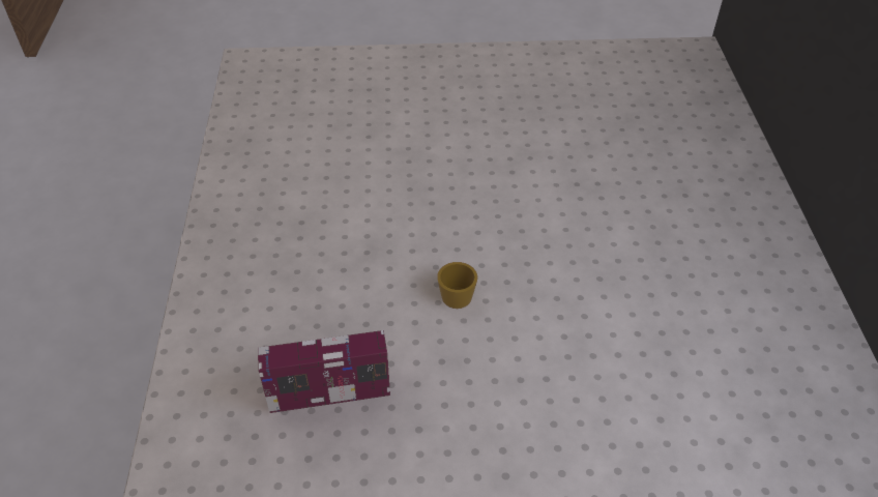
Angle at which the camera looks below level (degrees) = 47°
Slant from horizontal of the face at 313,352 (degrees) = 0°
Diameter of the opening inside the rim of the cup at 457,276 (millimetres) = 43 mm
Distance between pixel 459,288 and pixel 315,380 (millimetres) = 250 mm
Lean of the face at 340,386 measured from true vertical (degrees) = 0°
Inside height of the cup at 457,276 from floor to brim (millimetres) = 38 mm
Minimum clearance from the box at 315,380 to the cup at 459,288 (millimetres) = 122 mm
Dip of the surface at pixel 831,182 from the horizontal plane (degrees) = 90°
